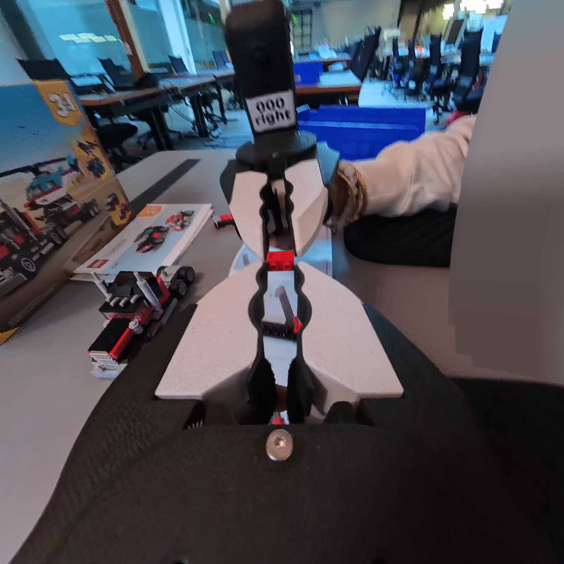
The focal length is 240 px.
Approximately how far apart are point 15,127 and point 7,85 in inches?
1.53

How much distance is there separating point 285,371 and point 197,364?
0.467 feet

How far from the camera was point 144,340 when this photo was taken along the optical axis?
211 millimetres

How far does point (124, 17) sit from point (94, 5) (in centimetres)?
128.8

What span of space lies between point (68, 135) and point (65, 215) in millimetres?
100

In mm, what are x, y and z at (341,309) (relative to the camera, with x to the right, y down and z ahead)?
(23, 11, 91)

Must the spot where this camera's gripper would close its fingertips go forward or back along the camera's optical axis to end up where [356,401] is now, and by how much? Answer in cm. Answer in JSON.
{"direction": "back", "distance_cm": 8.1}

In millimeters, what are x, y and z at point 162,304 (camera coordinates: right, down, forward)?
(-117, 22, 233)

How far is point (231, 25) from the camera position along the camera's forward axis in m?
0.154

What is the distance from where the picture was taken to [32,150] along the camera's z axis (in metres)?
0.259

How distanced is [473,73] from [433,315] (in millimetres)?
3594

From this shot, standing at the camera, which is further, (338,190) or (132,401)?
(338,190)

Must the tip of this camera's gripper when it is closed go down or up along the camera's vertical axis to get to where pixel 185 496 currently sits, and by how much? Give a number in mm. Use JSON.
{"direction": "down", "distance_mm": 48}

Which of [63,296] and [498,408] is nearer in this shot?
[498,408]

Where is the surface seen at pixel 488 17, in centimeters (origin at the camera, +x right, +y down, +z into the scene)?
(343.0, -440.8, 393.8)

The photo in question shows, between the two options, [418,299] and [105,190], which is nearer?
[418,299]

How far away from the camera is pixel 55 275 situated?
0.946ft

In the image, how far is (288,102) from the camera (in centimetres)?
19.9

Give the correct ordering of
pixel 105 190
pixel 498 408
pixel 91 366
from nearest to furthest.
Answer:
pixel 498 408
pixel 91 366
pixel 105 190

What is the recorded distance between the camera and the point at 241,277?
0.111 meters

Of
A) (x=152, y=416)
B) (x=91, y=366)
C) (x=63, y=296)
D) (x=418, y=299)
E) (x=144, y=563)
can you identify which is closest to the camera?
(x=144, y=563)

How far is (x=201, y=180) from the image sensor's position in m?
0.550

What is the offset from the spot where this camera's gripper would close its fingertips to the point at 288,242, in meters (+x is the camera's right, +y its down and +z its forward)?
(0.008, -0.030, 0.095)

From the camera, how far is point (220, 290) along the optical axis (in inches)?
4.02

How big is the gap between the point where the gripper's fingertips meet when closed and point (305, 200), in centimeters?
4.8

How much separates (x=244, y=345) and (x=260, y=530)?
0.143 ft

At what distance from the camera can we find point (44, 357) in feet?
0.739
